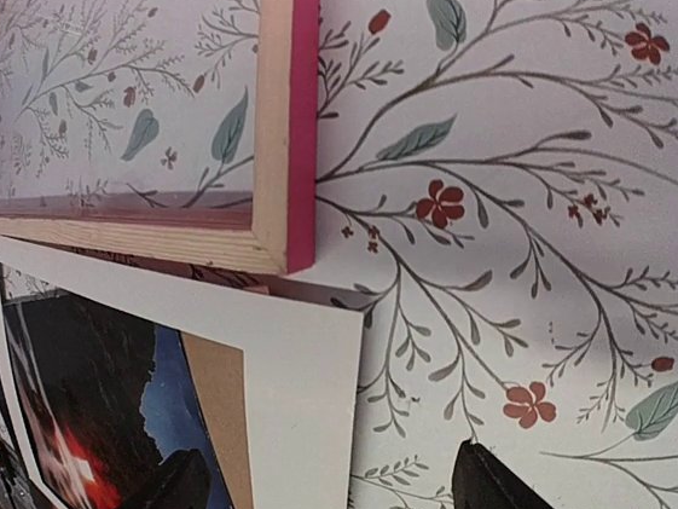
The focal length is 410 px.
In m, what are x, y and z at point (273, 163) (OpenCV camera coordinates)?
(-0.021, -0.030, 0.132)

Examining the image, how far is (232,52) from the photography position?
0.156 meters

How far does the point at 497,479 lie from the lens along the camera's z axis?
0.073 meters

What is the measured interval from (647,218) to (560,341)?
4.9cm

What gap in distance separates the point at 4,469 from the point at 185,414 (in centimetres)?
53.5

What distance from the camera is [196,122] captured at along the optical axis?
169 millimetres

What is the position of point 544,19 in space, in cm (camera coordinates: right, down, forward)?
(6.7, -7.6, 10.7)

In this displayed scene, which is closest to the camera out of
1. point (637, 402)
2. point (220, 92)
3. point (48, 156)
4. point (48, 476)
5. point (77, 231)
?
point (637, 402)

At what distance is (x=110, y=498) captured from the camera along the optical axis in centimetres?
25.5

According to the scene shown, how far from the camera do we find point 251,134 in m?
0.157

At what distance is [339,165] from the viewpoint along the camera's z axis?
0.473 feet

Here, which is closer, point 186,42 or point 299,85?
point 299,85

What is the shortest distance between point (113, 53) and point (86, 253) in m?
0.120

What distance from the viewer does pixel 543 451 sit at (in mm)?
125

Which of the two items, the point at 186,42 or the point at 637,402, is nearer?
the point at 637,402

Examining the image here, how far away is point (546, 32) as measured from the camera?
10.8 cm

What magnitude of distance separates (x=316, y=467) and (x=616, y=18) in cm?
20.4

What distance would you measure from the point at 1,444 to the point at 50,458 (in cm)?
23.8

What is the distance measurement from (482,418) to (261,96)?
0.136 meters

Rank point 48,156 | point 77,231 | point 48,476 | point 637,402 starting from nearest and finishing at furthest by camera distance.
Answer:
point 637,402, point 77,231, point 48,156, point 48,476

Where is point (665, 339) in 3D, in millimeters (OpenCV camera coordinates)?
(107, 27, 104)

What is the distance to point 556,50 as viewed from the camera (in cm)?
10.8

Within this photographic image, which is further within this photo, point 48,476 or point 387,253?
point 48,476
